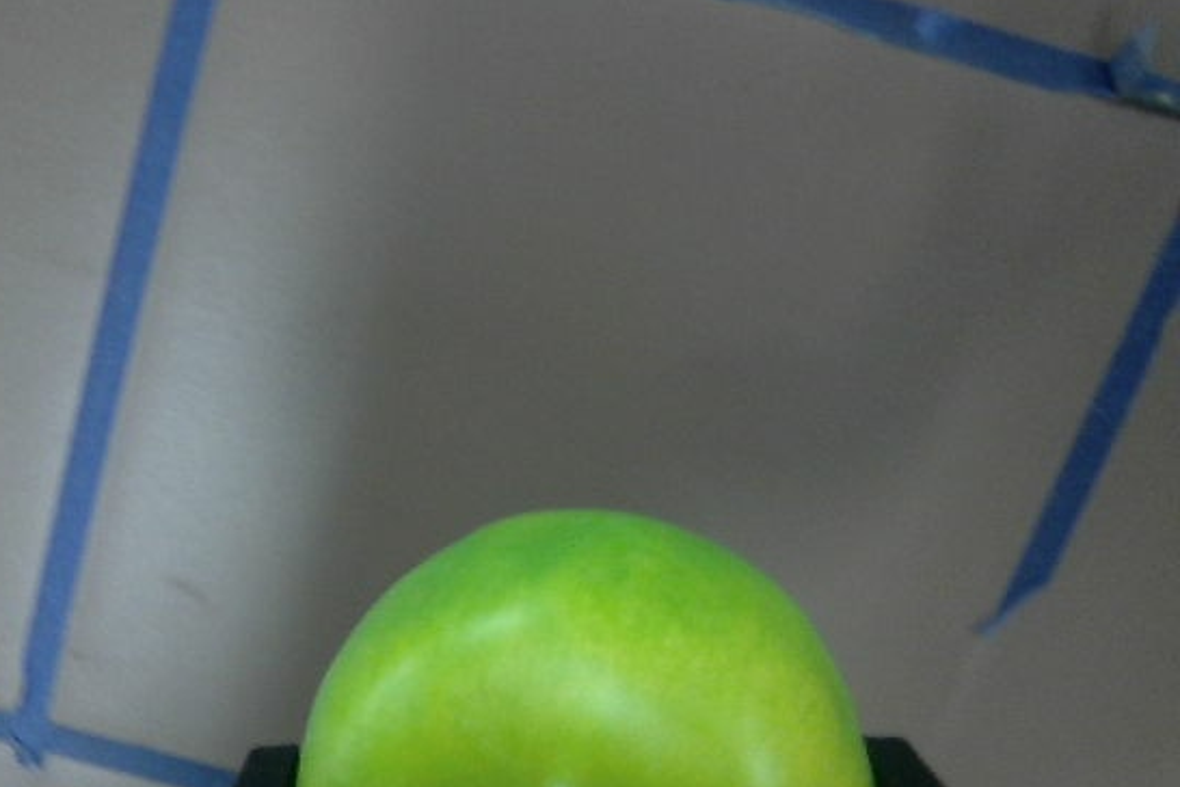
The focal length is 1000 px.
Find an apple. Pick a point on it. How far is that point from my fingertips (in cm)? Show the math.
Where the fingertips would meet: at (571, 772), depth ≈ 16.0 cm
Apple: at (582, 727), depth ≈ 12.7 cm
Forward = object depth − fingertip depth = 12.7 − 16.0 = -3.3 cm
Right of the fingertips ≈ -0.1 cm
Down from the fingertips ≈ -1.8 cm
Straight-line distance = √(forward² + right² + down²) = √((-3.3)² + (-0.1)² + (-1.8)²) = 3.8 cm
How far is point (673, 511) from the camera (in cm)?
25.4
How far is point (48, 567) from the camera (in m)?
0.264
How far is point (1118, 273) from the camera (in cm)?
23.7
